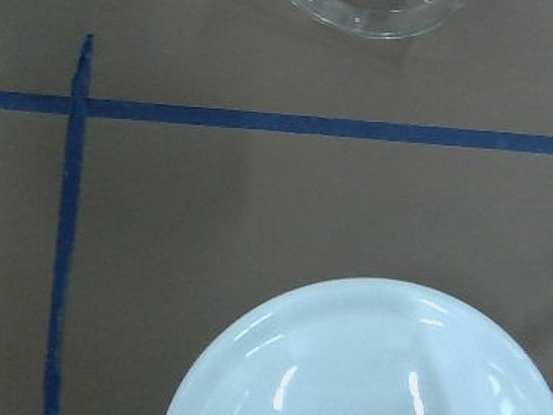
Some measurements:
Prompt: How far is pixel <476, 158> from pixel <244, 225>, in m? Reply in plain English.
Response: Pixel <244, 225> lies at a distance from pixel <476, 158> of about 0.132 meters.

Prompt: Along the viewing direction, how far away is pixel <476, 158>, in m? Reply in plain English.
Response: In this image, the depth of pixel <476, 158> is roughly 0.370 meters.

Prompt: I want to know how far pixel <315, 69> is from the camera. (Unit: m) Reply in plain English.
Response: Pixel <315, 69> lies at roughly 0.377 meters from the camera.

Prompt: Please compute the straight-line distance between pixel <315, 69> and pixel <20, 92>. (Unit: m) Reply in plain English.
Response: Between pixel <315, 69> and pixel <20, 92>, the distance is 0.162 meters.

